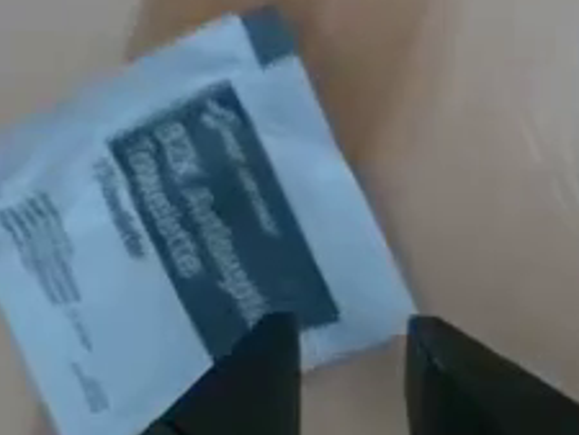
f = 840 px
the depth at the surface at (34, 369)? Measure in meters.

Roughly 0.122 meters.

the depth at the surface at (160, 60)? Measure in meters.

Roughly 0.114 meters.

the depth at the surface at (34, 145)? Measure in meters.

Roughly 0.118 meters.

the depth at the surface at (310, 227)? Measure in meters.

Roughly 0.114 meters.

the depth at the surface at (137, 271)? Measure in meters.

Roughly 0.118 meters.

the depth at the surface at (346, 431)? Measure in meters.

Roughly 0.117 meters.

